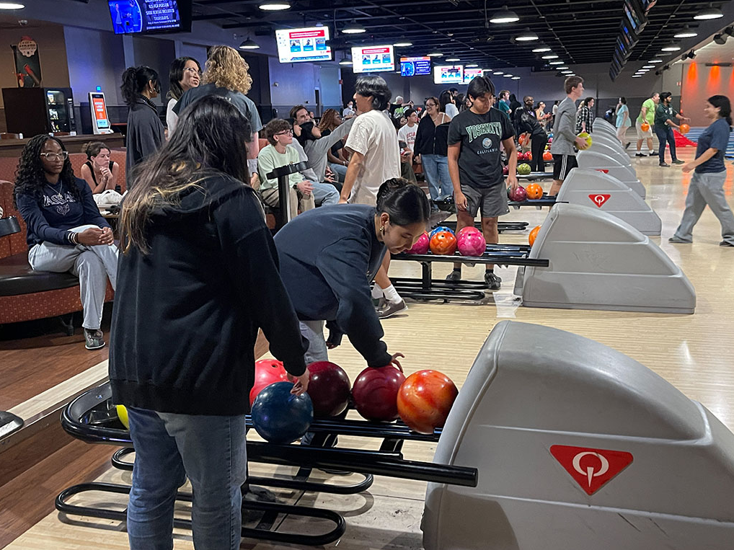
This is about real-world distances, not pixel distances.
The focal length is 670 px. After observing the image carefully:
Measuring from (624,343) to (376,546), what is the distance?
234cm

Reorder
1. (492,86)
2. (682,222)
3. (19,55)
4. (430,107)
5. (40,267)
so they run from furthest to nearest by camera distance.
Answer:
(19,55), (430,107), (682,222), (492,86), (40,267)

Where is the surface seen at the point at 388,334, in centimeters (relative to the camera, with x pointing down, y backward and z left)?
(38, -425, -14)

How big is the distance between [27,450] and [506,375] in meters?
2.08

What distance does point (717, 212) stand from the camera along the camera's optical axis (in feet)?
20.8

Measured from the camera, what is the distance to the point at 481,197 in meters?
5.07

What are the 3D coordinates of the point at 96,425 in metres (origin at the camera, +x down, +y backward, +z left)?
(0.53, -2.36, 0.95)

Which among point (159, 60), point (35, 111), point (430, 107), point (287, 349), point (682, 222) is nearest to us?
point (287, 349)

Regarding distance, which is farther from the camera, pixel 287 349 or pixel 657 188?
pixel 657 188

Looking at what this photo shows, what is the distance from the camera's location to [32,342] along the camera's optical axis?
4.06 meters

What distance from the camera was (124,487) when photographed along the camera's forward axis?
244 cm

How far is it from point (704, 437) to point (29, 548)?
2.11 metres

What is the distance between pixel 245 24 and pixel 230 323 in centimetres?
1741

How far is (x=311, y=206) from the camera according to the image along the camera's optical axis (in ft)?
20.9

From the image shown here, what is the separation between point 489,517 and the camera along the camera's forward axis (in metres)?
1.96

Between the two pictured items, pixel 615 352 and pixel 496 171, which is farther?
pixel 496 171

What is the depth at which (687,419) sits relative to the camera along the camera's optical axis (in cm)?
183

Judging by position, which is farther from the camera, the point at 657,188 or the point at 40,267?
the point at 657,188

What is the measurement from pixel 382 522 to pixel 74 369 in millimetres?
2072

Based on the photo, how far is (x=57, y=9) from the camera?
41.2 ft

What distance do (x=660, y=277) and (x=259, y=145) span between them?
17.2ft

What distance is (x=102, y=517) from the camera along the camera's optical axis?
2.36 metres

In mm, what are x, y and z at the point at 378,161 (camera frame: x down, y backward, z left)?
(-740, -4351, -73)
